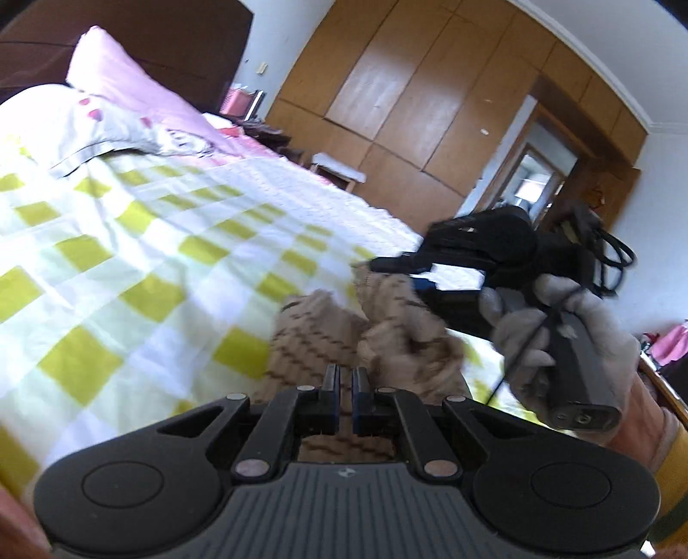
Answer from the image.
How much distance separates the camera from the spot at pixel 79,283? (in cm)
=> 22.5 cm.
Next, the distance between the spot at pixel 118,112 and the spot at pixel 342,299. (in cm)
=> 57.6 cm.
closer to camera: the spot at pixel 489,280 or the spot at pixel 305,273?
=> The spot at pixel 489,280.
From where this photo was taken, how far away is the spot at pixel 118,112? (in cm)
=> 43.2 cm.
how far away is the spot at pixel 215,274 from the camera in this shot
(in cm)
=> 33.9 cm.
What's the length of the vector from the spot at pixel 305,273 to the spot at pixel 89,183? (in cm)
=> 36.6 cm.
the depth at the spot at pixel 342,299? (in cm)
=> 45.6 cm.
